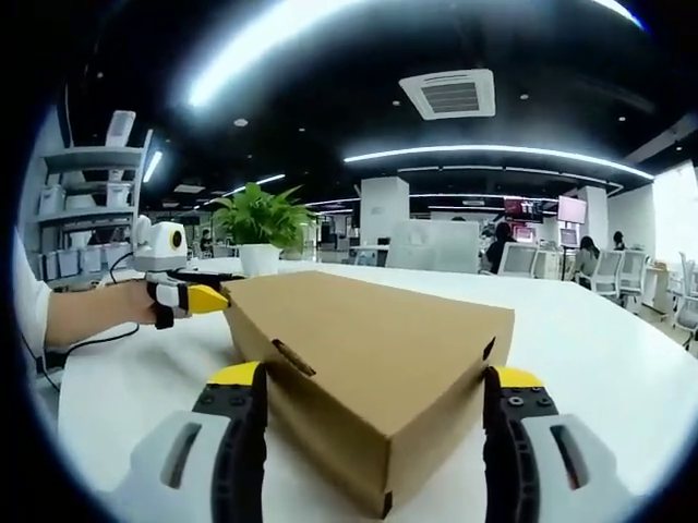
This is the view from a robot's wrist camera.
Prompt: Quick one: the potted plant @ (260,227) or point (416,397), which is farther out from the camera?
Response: potted plant @ (260,227)

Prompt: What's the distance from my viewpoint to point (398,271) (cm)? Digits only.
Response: 98.5

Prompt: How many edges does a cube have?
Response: A cube has 12 edges.

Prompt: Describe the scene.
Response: A two-jawed gripper with yellow tips is positioned around a brown cardboard box on a white table, while a hand wearing another yellow-tipped device reaches in from the left. A potted plant stands behind the box. The background is an open office with a dark ceiling, bright strip lights, white chairs and a few people.

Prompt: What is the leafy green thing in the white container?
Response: It is a potted plant.

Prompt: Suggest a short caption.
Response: Gripping a cardboard box in an office

